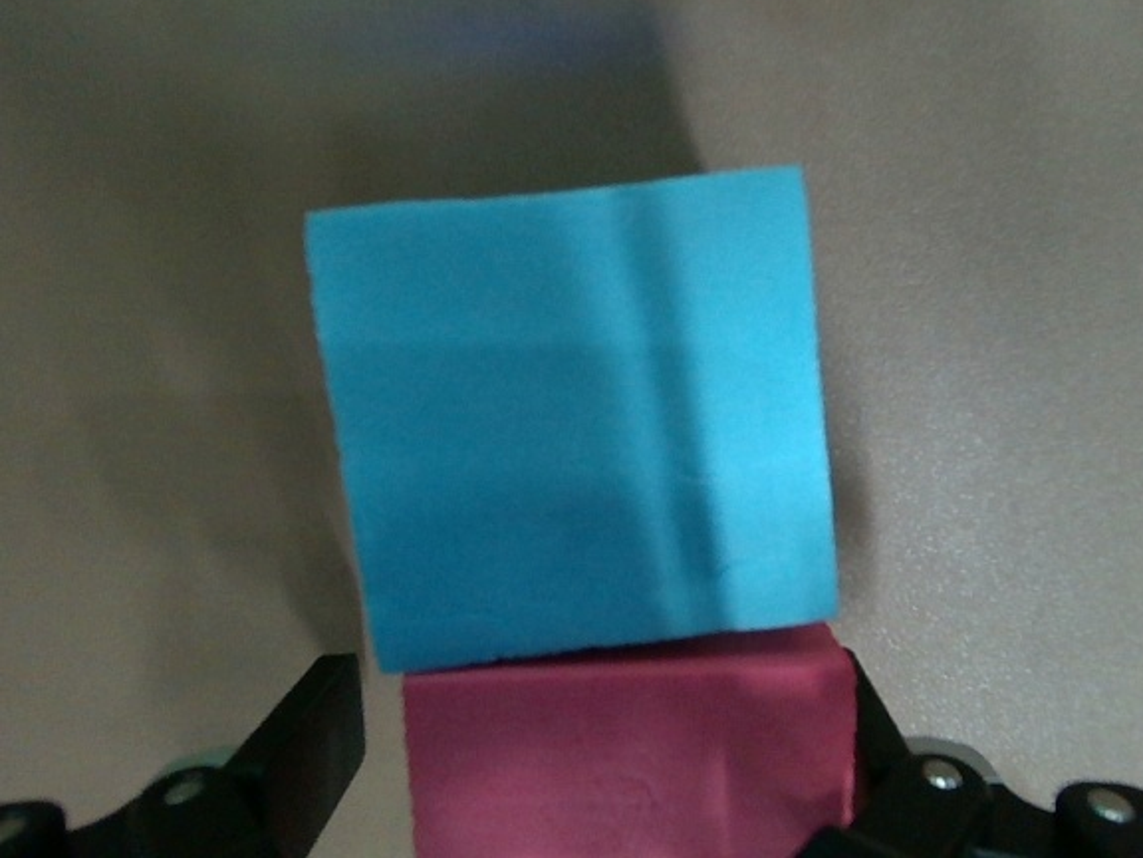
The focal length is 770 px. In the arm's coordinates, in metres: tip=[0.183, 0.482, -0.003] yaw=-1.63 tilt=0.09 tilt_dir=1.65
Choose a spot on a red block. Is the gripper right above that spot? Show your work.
Red block: pixel (634, 749)
Going straight down, the gripper lands at: (590, 660)
Gap right in the picture ≈ 0.015 m
Gap up in the picture ≈ 0.019 m (measured parallel to the ground, though from here the point appears below the landing spot)
Picture right, in the arm's axes = (cos(yaw), sin(yaw)) = (cos(-1.63), sin(-1.63)) = (-0.059, -0.998)
Picture up, in the arm's axes = (-sin(yaw), cos(yaw)) = (0.998, -0.059)
Move = gap right × picture right + gap up × picture up = 0.015 × (-0.059, -0.998) + 0.019 × (0.998, -0.059) = (0.018, -0.016) m
New position = tip + move = (0.183, 0.482) + (0.018, -0.016) = (0.201, 0.466) m
Length of the move = √(0.018² + (-0.016)²) = 0.024 m
Lined up (within 0.02 m)? 0.024 ≥ 0.02, so no
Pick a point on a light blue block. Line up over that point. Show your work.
Light blue block: pixel (576, 431)
Going straight down, the gripper lands at: (590, 660)
Gap right in the picture ≈ 0.008 m
Gap up in the picture ≈ 0.063 m
Picture right, in the arm's axes = (cos(yaw), sin(yaw)) = (cos(-1.63), sin(-1.63)) = (-0.059, -0.998)
Picture up, in the arm's axes = (-sin(yaw), cos(yaw)) = (0.998, -0.059)
Move = gap right × picture right + gap up × picture up = 0.008 × (-0.059, -0.998) + 0.063 × (0.998, -0.059) = (0.062, -0.012) m
New position = tip + move = (0.183, 0.482) + (0.062, -0.012) = (0.245, 0.470) m
Length of the move = √(0.062² + (-0.012)²) = 0.063 m
Lined up to begin with (within 0.02 m)? 0.063 ≥ 0.02, so no
